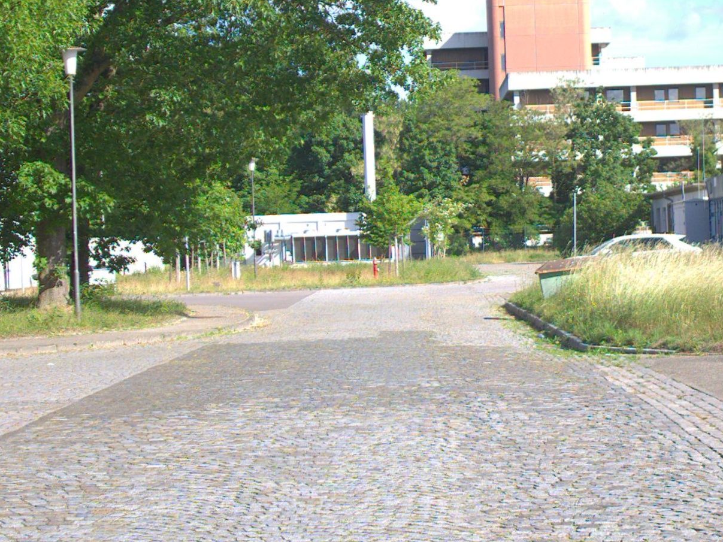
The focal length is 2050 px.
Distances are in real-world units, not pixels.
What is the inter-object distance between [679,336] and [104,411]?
10.7 metres

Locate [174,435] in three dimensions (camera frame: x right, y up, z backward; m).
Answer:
(-1.51, -1.32, -16.59)

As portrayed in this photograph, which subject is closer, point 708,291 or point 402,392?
point 402,392

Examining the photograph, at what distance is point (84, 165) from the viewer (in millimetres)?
44987

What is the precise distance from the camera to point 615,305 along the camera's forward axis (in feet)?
111

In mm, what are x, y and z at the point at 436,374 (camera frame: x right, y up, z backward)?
(906, -1245, -24914)

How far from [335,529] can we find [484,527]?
82 cm

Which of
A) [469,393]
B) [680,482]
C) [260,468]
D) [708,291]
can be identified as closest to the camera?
[680,482]

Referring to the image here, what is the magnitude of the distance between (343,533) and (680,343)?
17.5 m

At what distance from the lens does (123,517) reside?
1163 centimetres

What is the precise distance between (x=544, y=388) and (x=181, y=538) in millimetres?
11389

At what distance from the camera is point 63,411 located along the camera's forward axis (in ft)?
65.2

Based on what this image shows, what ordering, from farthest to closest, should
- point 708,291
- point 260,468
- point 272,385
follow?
point 708,291, point 272,385, point 260,468

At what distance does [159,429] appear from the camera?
17.4 m

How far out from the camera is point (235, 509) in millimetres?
11913

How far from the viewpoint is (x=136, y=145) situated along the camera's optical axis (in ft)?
148

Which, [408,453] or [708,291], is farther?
[708,291]

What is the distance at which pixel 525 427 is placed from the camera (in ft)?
56.2

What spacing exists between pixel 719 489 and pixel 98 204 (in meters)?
32.0

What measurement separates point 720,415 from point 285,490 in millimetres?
6429

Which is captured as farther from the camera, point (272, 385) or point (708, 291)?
point (708, 291)

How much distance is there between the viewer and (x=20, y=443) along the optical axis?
653 inches

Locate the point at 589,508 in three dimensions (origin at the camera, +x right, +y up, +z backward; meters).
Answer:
(1.33, -1.37, -11.94)
